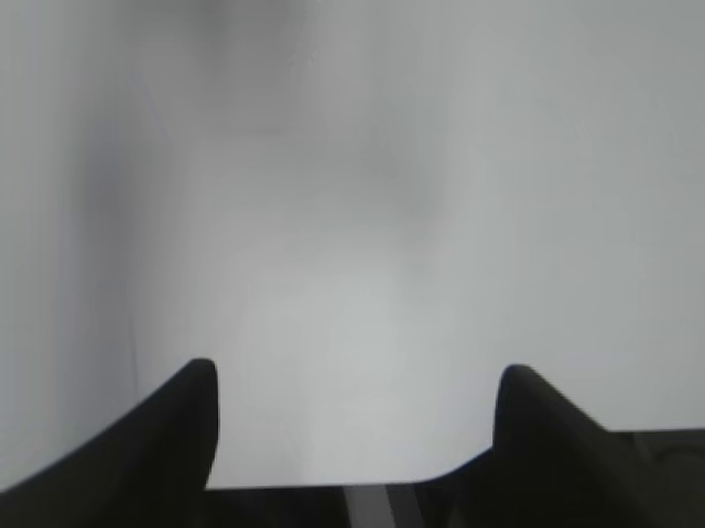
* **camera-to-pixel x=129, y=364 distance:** 0.253 metres
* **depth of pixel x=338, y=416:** 0.262 metres
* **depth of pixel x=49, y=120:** 0.239 metres
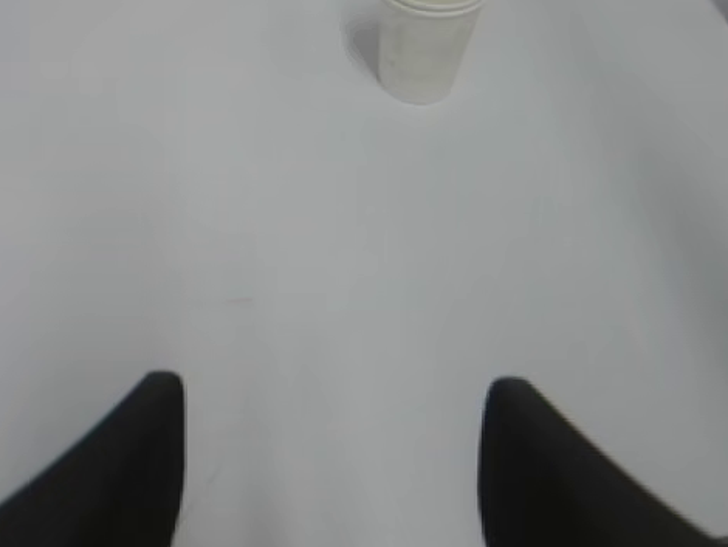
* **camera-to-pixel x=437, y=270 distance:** 0.420 metres
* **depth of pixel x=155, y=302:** 0.392 metres
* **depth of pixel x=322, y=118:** 0.484 metres
